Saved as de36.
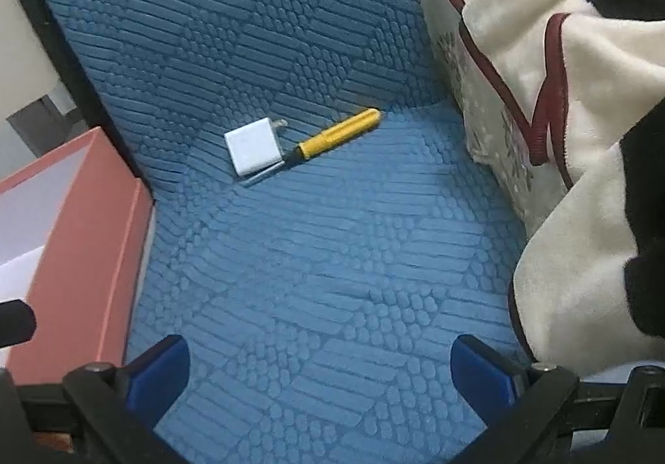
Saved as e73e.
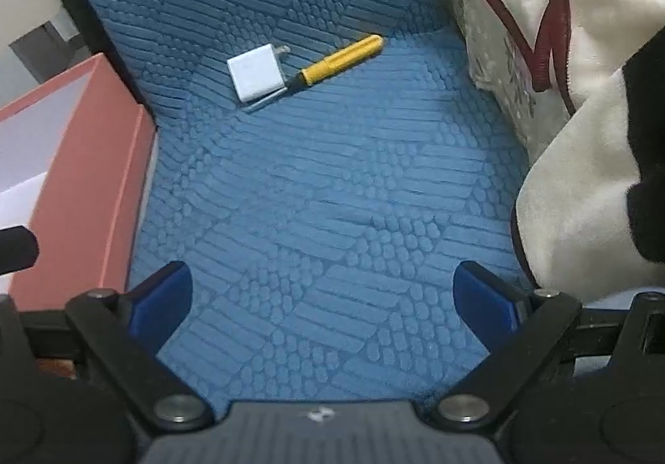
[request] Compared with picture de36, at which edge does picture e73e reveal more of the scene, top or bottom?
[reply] bottom
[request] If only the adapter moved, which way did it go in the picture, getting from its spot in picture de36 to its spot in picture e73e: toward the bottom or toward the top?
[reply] toward the top
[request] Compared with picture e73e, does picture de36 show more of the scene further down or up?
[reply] up
